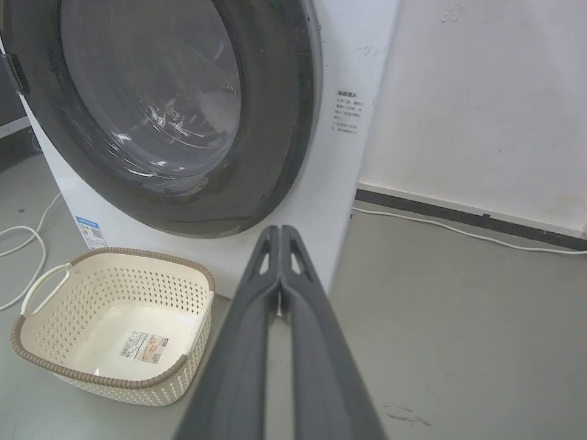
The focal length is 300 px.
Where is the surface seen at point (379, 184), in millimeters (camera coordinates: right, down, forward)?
(274, -113, 982)

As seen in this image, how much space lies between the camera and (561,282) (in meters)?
0.81

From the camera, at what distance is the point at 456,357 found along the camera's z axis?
0.63 metres

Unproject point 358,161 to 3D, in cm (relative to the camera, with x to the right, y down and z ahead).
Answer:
(7.8, -7.2, 37.3)

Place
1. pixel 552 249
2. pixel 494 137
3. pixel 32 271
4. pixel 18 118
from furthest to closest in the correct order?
pixel 18 118, pixel 552 249, pixel 494 137, pixel 32 271

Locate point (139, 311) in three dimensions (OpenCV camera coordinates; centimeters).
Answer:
(-34.1, 20.3, 63.7)

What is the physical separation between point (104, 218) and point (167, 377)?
0.39 metres

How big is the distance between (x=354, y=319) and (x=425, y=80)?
0.62 metres

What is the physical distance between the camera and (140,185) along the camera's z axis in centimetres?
47.0

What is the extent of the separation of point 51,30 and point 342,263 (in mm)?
747

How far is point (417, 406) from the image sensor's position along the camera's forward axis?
55.2cm

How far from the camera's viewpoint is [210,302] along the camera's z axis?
19.30 inches

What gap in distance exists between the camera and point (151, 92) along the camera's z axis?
45.6cm

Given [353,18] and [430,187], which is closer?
[353,18]

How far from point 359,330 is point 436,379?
0.547 feet

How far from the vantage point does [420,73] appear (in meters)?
0.77

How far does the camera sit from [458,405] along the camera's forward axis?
559 mm

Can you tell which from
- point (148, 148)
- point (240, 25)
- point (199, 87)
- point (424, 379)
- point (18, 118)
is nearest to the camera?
point (240, 25)

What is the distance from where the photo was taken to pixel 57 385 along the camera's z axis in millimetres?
508

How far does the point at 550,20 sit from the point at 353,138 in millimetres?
648

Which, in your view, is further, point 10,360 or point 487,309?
point 487,309

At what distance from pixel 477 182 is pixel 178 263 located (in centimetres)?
83.5

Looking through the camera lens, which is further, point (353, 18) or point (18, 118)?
point (18, 118)
